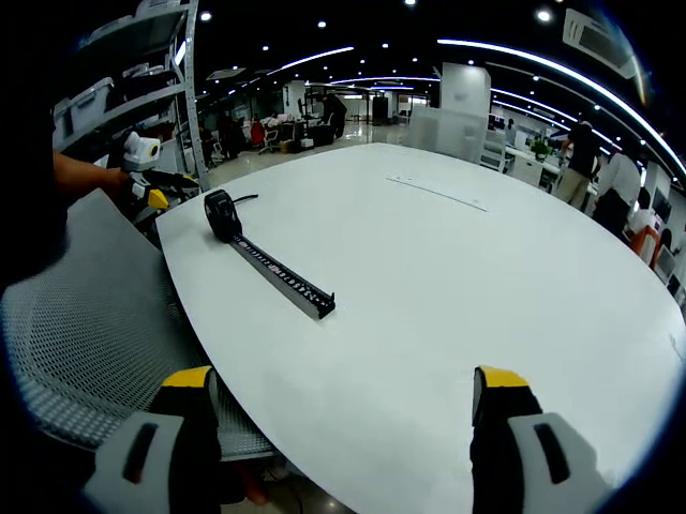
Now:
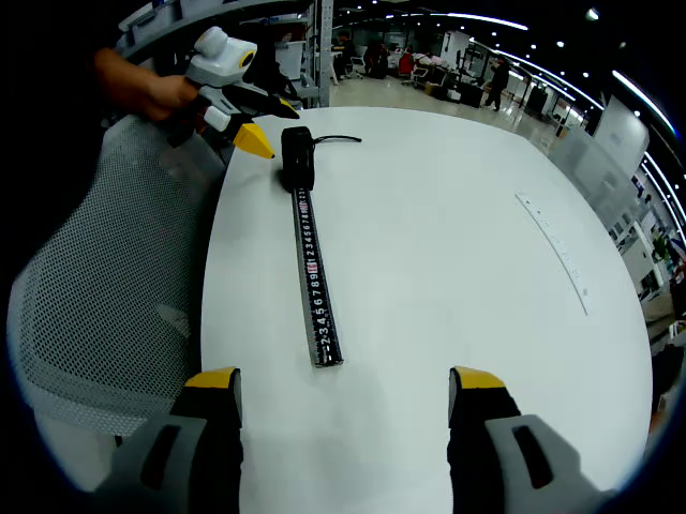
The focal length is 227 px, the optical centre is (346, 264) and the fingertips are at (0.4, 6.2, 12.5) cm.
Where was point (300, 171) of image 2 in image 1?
[230, 225]
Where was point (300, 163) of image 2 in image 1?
[229, 215]
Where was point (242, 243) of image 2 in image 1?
[208, 284]
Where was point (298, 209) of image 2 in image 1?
[241, 247]
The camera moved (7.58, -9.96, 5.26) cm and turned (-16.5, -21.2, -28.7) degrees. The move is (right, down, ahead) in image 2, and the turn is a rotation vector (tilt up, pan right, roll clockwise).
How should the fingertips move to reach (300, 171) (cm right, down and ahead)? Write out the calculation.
Match in image 1: (230, 225)
Lens distortion: too large to triangulate
Depth by eye ≈ 29.4 cm
Right of the camera ≈ -6.5 cm
Down from the camera ≈ -13.0 cm
Offset = (right, down, depth) − fingertips = (-6.5, -13.0, 29.4) − (0.4, 6.2, 12.5) = (-6.9, -19.2, 16.9) cm
Would the fingertips close on that exact spot? no
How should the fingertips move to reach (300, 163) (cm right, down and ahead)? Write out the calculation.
Match in image 1: (229, 215)
Lens distortion: too large to triangulate
Depth by eye ≈ 28.7 cm
Right of the camera ≈ -6.4 cm
Down from the camera ≈ -14.1 cm
Offset = (right, down, depth) − fingertips = (-6.4, -14.1, 28.7) − (0.4, 6.2, 12.5) = (-6.8, -20.3, 16.2) cm
Would the fingertips close on that exact spot? no
